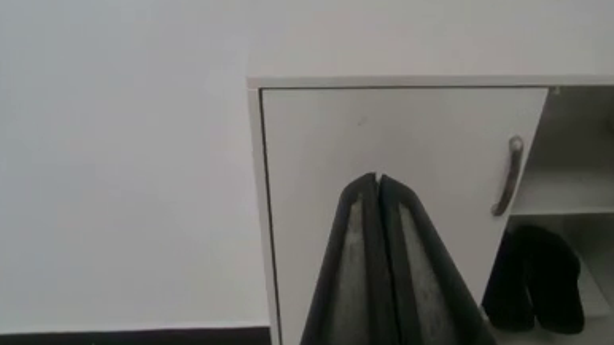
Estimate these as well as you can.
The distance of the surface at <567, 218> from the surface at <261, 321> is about 617 millimetres.
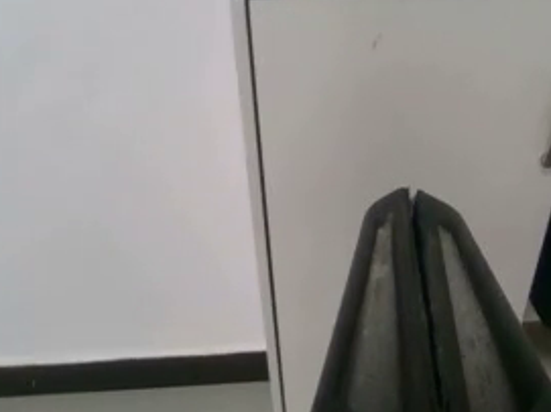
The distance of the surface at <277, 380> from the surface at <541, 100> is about 368 millimetres.
